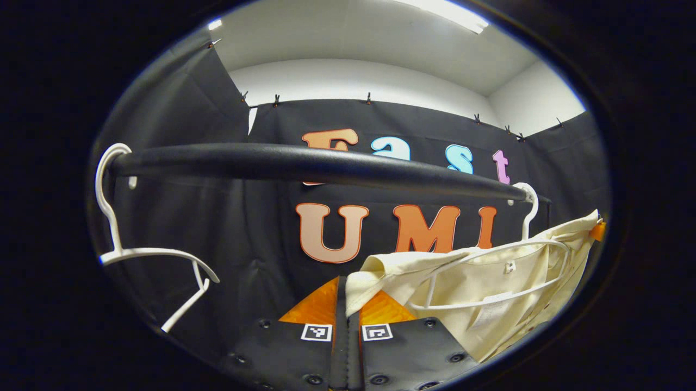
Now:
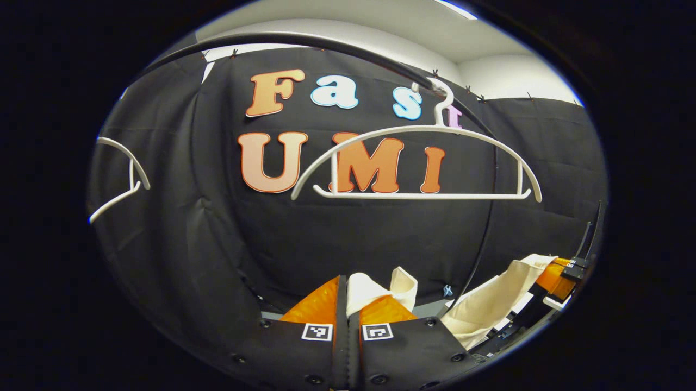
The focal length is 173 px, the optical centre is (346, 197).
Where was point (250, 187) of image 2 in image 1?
[309, 256]
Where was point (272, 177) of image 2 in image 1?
[332, 249]
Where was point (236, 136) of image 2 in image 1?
[293, 204]
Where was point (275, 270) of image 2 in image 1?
hidden
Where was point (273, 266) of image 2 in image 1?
hidden
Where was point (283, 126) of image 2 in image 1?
[342, 197]
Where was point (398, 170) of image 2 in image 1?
[455, 237]
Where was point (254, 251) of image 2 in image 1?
hidden
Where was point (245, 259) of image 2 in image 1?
hidden
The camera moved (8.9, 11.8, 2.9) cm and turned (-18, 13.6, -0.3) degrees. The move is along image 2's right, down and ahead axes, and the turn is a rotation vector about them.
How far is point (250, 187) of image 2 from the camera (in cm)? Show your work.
Match in image 1: (309, 256)
Lens distortion: too large to triangulate
Depth by eye ~ 71.7 cm
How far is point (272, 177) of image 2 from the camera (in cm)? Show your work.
Match in image 1: (332, 249)
Lens distortion: too large to triangulate
Depth by eye ~ 71.5 cm
